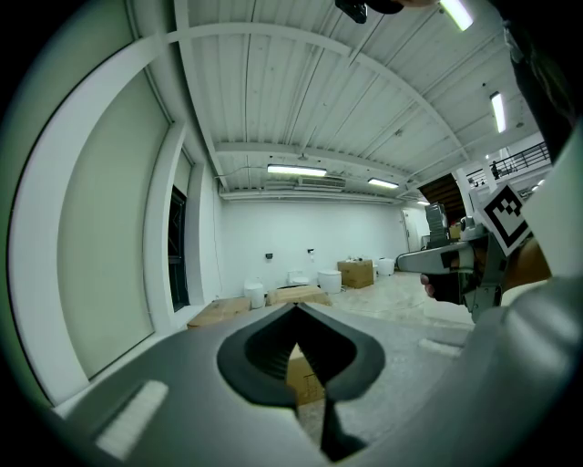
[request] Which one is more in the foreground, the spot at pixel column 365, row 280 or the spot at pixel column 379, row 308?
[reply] The spot at pixel column 379, row 308
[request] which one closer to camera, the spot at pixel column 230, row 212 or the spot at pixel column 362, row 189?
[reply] The spot at pixel column 230, row 212
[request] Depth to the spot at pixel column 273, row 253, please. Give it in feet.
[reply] ~10.3 ft
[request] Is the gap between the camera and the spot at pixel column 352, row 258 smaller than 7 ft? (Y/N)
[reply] N
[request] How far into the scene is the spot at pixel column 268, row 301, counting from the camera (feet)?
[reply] ~3.6 ft
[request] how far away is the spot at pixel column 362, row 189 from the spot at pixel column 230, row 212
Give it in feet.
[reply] ~11.8 ft
